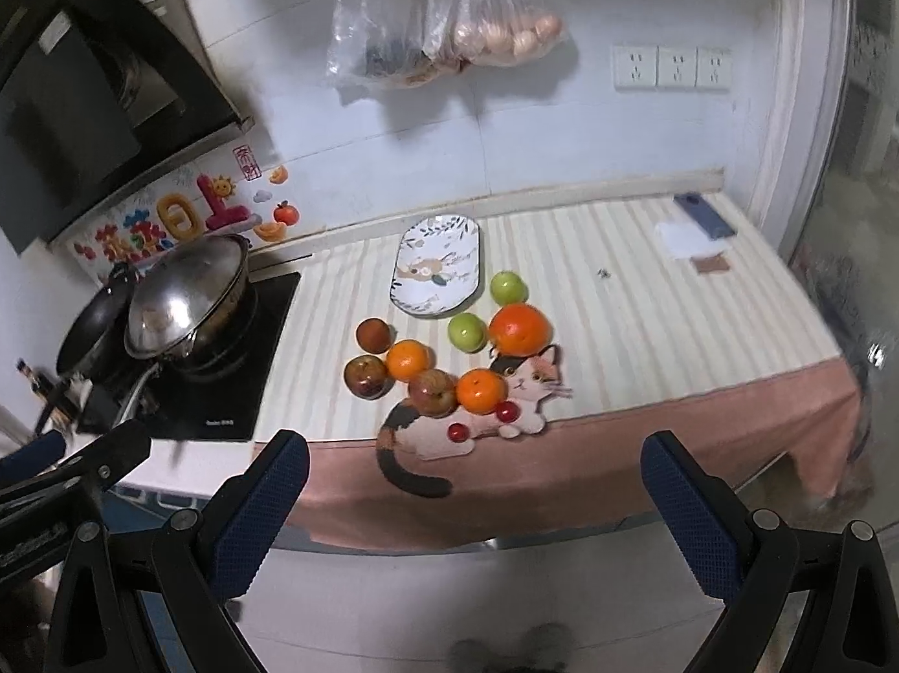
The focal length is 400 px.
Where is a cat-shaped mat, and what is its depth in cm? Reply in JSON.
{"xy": [470, 428], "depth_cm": 53.0}
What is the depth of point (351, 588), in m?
1.038
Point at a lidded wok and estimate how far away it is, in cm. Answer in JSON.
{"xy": [186, 300], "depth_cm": 55.6}
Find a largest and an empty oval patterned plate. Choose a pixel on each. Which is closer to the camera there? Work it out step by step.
Largest: pixel (521, 329), depth ≈ 55.4 cm
Empty oval patterned plate: pixel (436, 264), depth ≈ 75.6 cm
Comparison: 55.4 < 75.6
Closer to the camera: largest
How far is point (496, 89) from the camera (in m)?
0.636
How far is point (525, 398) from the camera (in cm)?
54.6
